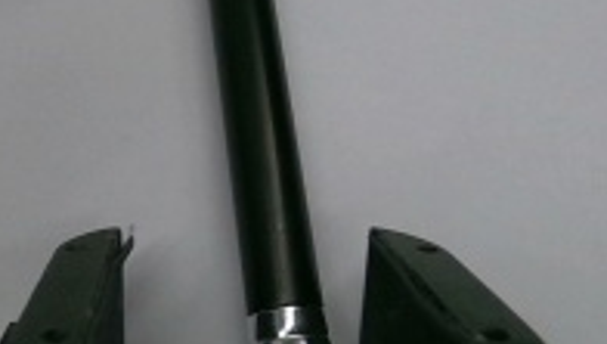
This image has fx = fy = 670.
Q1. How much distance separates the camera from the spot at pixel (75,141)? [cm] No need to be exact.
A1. The depth of the spot at pixel (75,141) is 12cm.

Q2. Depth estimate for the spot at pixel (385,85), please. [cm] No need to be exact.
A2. From the viewpoint of this photo, the spot at pixel (385,85) is 13cm away.

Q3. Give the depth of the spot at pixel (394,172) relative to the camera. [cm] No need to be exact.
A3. The spot at pixel (394,172) has a depth from the camera of 12cm.

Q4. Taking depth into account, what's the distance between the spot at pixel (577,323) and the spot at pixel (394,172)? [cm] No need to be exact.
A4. The 3D distance between the spot at pixel (577,323) and the spot at pixel (394,172) comes to 4cm.

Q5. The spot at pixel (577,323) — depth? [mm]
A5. In camera coordinates, the spot at pixel (577,323) has a depth of 119mm.

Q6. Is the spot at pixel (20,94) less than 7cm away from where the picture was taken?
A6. No

